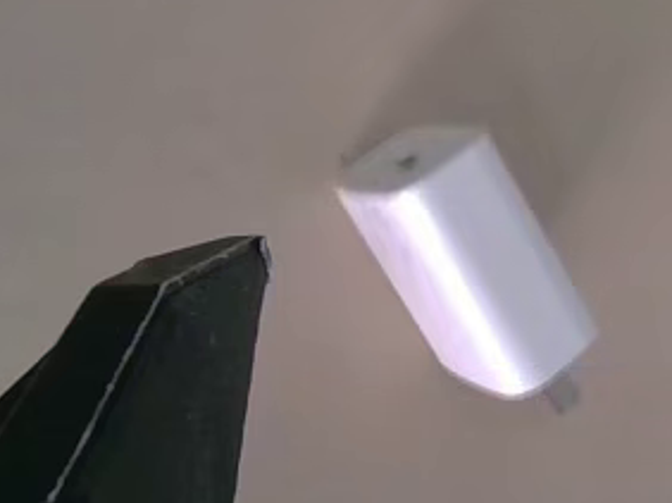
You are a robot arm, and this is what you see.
Of pixel 249,246 and pixel 549,280, which is a longer way from the camera? Answer in a sentence.
I'd go with pixel 549,280.
does the camera sit more than 100 mm from pixel 470,177
yes
Does pixel 415,201 lie beyond 300 mm of the camera?
no
Are the camera and pixel 508,303 more than 90 mm apart?
yes
From the camera, how far is pixel 36,370, in mm? Tell me briefly.
Somewhere near 72 mm.
